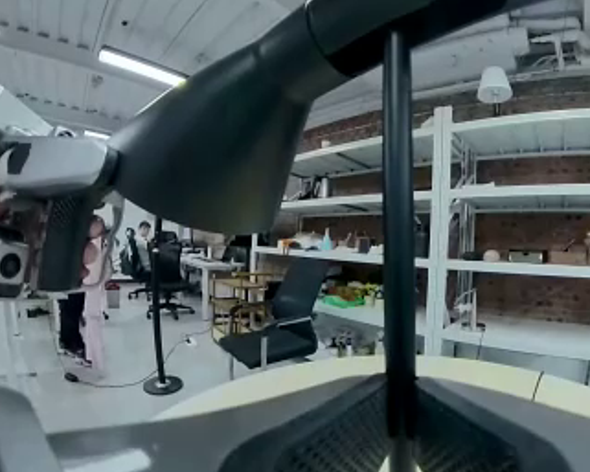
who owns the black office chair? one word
Unknown
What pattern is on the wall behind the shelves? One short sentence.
It has a reddish-brown brick pattern.
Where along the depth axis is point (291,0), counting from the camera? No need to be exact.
That's 1.7 m.
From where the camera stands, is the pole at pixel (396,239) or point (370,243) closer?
The pole at pixel (396,239), I think.
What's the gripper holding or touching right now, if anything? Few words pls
nothing that I can see
